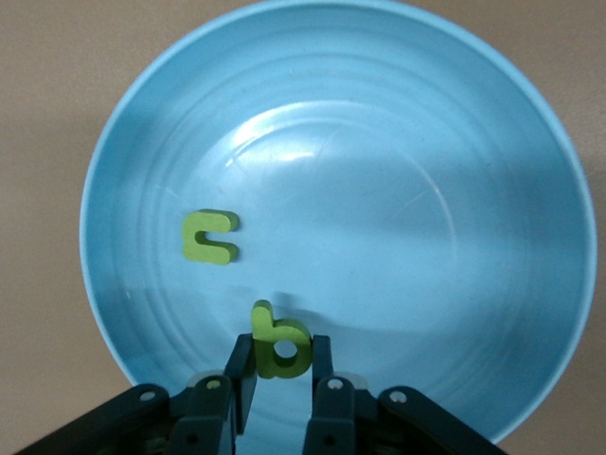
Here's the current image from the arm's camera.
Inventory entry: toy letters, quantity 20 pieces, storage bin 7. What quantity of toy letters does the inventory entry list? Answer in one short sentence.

The entry lists 20 pieces.

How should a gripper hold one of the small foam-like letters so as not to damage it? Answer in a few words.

Gently, by its outer sides

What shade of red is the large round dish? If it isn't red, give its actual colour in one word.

Blue

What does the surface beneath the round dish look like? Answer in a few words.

A plain brown or tan surface

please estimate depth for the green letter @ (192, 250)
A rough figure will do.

0.16 m

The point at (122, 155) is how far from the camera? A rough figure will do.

0.15 m

